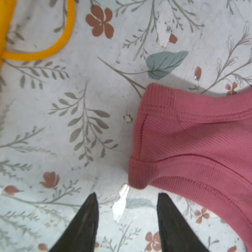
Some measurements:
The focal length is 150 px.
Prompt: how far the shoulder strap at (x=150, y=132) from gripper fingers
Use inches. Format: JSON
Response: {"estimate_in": 1.8}

